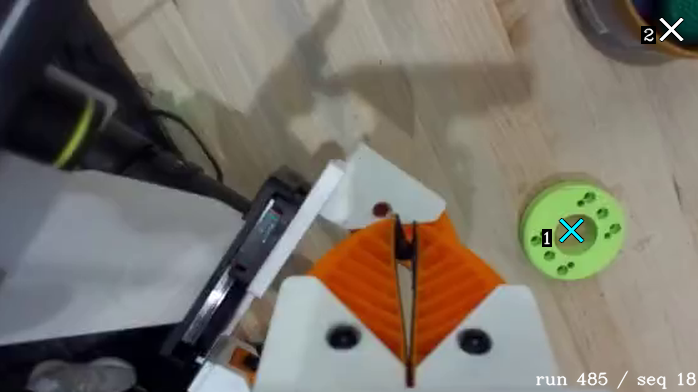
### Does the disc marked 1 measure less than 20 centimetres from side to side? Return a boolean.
True

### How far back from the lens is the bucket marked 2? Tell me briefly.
Looks like 31.6 centimetres.

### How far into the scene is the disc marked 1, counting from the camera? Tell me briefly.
Estimated at 40.8 centimetres.

